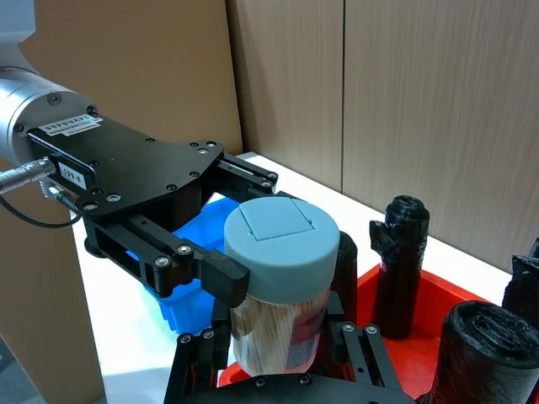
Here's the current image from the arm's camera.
the pale grey-blue lid est. width	4.3cm
depth at the pale grey-blue lid	12.6cm
